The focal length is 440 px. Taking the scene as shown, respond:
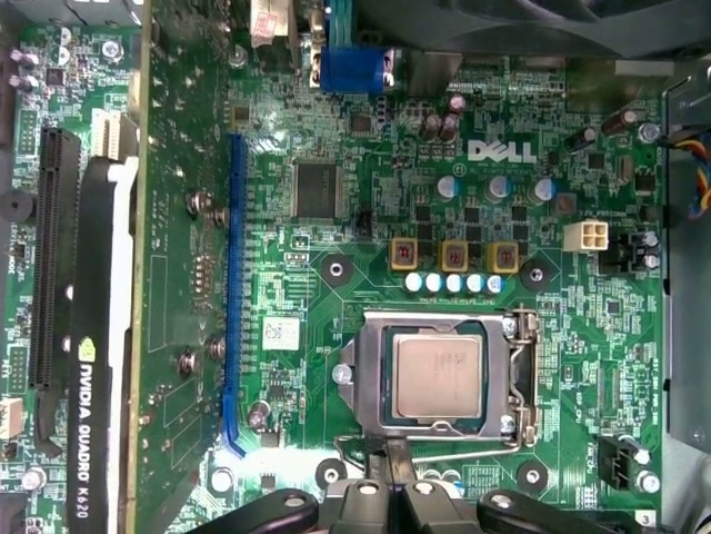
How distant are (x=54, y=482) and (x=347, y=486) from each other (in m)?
0.12

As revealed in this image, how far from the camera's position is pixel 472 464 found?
6.41 inches

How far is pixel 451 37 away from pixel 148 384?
0.11 metres

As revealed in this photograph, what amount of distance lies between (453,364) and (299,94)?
0.12 m

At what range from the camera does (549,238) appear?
166mm

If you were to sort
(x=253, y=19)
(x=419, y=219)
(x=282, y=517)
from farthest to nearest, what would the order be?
(x=419, y=219) > (x=253, y=19) > (x=282, y=517)

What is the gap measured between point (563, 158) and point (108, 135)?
16.5 centimetres

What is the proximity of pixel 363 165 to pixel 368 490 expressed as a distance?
0.361ft

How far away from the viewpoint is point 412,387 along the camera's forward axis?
158 mm

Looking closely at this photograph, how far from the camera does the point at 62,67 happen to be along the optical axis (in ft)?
0.53

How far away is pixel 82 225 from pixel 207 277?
0.133 feet

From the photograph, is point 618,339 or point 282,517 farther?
point 618,339

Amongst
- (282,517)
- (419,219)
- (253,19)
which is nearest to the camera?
(282,517)

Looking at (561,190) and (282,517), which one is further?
(561,190)

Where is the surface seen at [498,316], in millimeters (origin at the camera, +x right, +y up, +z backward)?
(53, -15, -161)

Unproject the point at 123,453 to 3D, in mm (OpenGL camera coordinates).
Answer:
(-47, -37, -89)

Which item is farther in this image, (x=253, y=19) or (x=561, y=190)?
(x=561, y=190)

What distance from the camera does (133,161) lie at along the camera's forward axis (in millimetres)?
93

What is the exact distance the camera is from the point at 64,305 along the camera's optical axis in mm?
151

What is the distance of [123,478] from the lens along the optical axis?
0.294ft

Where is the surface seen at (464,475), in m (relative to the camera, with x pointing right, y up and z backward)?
(0.041, -0.074, -0.162)

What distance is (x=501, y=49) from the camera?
118 mm

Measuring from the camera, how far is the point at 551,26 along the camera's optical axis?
4.43 inches
